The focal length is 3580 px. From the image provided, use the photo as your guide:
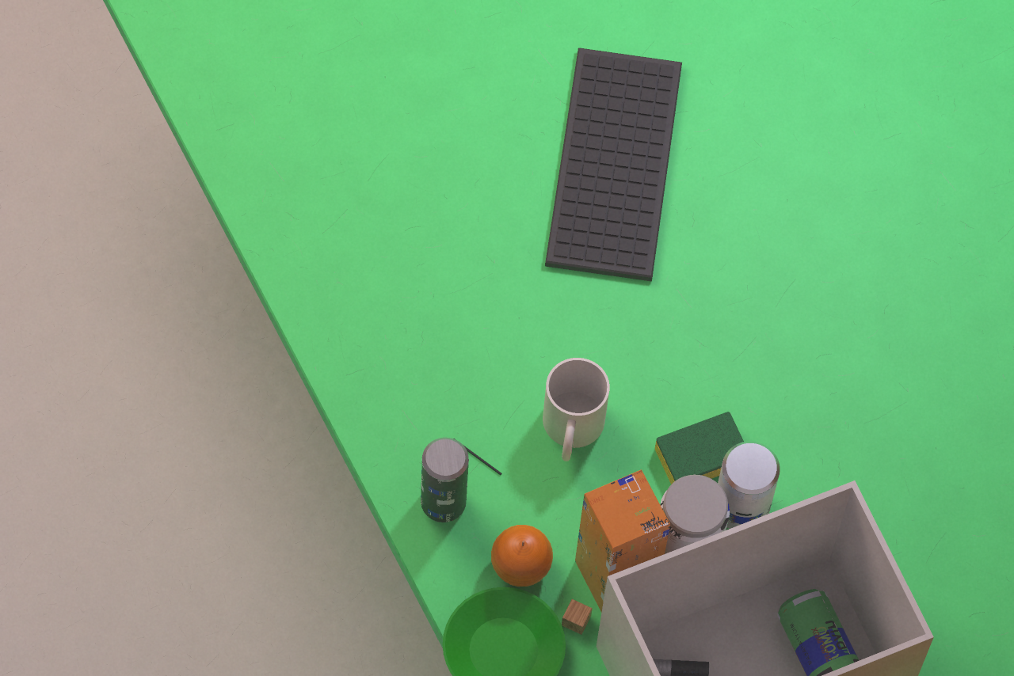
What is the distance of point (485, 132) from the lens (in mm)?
4389

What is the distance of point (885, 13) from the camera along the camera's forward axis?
448.0 centimetres

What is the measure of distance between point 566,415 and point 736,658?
13.40 inches

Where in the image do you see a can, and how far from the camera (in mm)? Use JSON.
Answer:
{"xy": [749, 481], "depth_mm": 4070}

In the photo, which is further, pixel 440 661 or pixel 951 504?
pixel 440 661

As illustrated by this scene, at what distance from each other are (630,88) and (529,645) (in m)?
0.736

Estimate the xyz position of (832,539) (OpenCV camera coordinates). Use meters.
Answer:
(0.373, 0.231, 4.099)

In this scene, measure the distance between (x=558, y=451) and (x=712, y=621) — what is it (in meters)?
0.276

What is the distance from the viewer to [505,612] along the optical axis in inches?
161.99

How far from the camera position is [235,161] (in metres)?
4.360

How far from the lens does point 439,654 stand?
4783 mm

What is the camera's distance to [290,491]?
4.876m

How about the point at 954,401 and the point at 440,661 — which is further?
the point at 440,661

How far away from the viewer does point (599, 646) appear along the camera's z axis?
13.421ft

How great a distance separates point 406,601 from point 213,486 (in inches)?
12.29

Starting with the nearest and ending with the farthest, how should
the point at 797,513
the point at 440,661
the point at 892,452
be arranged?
the point at 797,513, the point at 892,452, the point at 440,661

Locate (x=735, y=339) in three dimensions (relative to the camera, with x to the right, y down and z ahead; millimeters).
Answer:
(273, 2, 4280)

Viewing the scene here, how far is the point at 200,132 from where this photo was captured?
4376 millimetres
